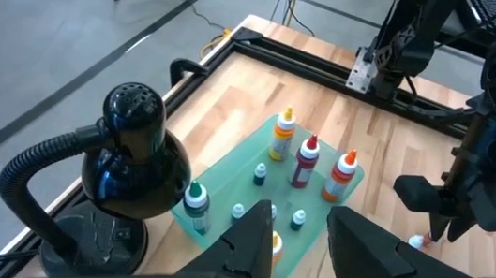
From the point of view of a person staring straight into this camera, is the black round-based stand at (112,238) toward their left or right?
Right.
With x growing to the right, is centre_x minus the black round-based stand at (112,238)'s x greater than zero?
Yes.
